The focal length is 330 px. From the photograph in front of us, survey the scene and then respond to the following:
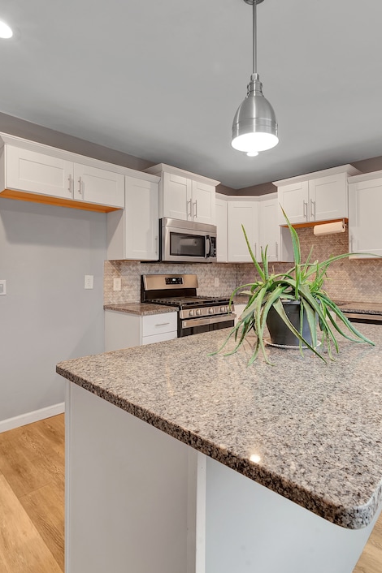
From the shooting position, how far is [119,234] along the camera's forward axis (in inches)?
119

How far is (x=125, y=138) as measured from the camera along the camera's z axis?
294cm

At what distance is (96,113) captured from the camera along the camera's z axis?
8.16 feet

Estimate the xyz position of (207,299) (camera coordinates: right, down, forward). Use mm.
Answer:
(183, 127, 3544)

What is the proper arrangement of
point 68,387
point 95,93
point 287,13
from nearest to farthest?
point 68,387 → point 287,13 → point 95,93

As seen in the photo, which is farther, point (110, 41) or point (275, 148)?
point (275, 148)

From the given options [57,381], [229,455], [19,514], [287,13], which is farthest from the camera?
[57,381]

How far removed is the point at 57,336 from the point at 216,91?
226cm

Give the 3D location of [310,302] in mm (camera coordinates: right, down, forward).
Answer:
(386, 50, 1067)

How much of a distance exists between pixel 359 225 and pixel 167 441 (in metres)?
3.00

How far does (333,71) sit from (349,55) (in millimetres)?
152

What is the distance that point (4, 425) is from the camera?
2610mm

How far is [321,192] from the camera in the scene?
328 cm

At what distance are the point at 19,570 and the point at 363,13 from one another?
2856 millimetres

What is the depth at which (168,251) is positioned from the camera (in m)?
3.26

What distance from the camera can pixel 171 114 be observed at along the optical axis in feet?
8.17

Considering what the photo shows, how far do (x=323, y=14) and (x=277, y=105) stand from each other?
2.74 ft

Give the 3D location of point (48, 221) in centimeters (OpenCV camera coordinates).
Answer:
(-117, -54, 280)

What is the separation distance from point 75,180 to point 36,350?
1394 mm

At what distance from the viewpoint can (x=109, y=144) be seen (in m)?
3.08

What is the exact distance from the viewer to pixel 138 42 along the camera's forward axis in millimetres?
1717

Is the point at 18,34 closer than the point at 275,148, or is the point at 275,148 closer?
the point at 18,34

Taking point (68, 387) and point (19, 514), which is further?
point (19, 514)
